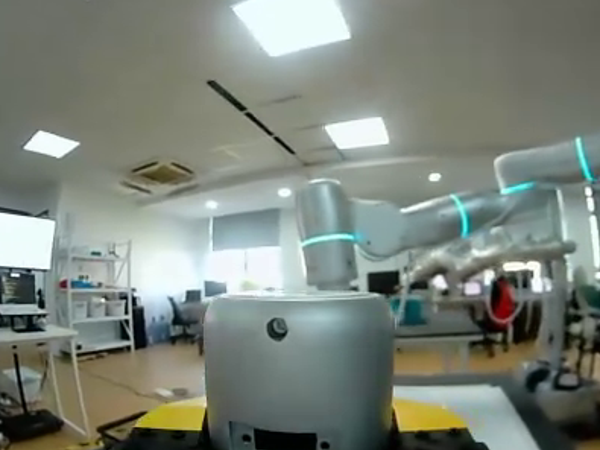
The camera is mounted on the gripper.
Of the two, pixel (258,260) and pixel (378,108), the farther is pixel (258,260).
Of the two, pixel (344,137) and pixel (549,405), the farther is pixel (344,137).
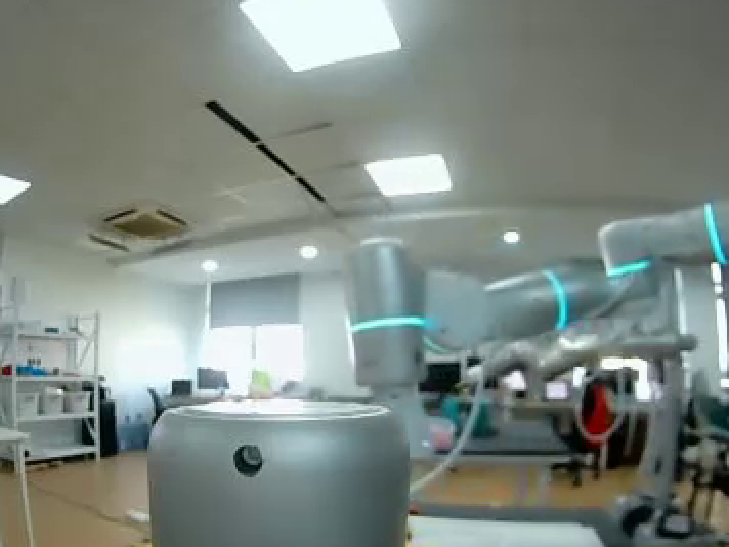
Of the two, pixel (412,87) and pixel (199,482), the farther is pixel (412,87).
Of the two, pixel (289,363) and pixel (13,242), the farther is pixel (289,363).
